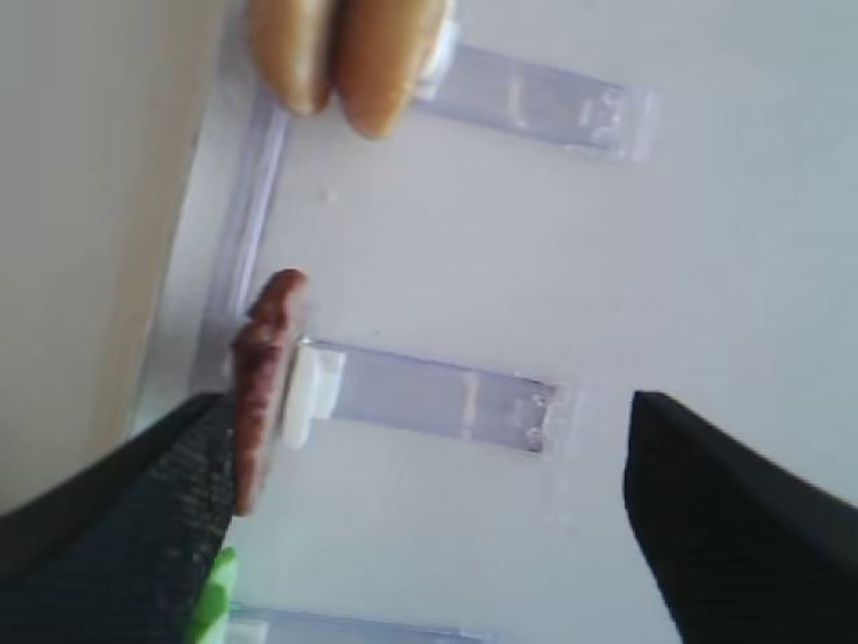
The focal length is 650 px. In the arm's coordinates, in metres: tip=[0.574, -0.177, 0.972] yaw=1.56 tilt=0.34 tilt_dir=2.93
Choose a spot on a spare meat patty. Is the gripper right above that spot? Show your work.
Spare meat patty: pixel (262, 384)
Going straight down, the gripper lands at: (399, 336)
Gap right in the image ≈ -0.047 m
Gap up in the image ≈ -0.006 m
Image right, in the arm's axes = (cos(yaw), sin(yaw)) = (cos(1.56), sin(1.56)) = (0.011, 1.000)
Image up, in the arm's axes = (-sin(yaw), cos(yaw)) = (-1.000, 0.011)
Move = gap right × image right + gap up × image up = -0.047 × (0.011, 1.000) + (-0.006) × (-1.000, 0.011) = (0.005, -0.047) m
Goal = tip + move = (0.574, -0.177) + (0.005, -0.047) = (0.579, -0.224) m
Distance to move = √(0.005² + (-0.047)²) = 0.047 m
Lined up (within 0.02 m)? 0.047 ≥ 0.02, so no
